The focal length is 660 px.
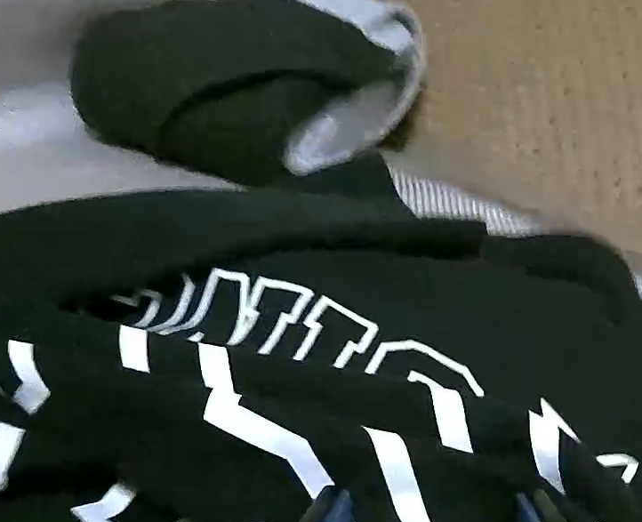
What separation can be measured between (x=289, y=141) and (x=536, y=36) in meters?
0.187

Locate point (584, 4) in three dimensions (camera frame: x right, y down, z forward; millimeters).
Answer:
(166, -177, 394)

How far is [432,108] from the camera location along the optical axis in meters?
0.519

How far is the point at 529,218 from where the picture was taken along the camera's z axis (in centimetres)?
44.2

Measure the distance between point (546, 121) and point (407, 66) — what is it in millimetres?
121

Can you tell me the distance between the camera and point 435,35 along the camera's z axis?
0.505 metres

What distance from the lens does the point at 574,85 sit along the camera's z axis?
40.8 centimetres

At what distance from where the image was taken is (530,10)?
42.9 centimetres

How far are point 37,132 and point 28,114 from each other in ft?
0.067

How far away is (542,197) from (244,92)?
229mm

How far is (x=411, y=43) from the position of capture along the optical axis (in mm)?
497

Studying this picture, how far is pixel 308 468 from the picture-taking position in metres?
0.141

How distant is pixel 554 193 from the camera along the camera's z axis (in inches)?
16.95

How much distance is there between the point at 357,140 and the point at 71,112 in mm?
298

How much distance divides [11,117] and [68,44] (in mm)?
85

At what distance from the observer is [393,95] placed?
48.7 cm

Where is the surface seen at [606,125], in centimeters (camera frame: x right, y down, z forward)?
(17.8, -9.1, 38.9)

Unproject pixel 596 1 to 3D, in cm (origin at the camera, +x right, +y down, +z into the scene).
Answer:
(17.1, -17.7, 38.6)
